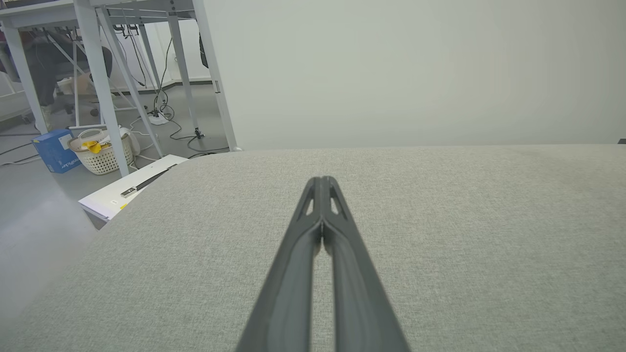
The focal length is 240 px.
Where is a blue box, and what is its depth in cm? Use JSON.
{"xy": [59, 158], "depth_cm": 101.2}
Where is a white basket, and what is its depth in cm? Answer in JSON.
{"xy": [100, 163], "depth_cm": 99.2}
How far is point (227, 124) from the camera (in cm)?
70.2
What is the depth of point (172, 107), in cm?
197.0
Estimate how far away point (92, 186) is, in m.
0.952
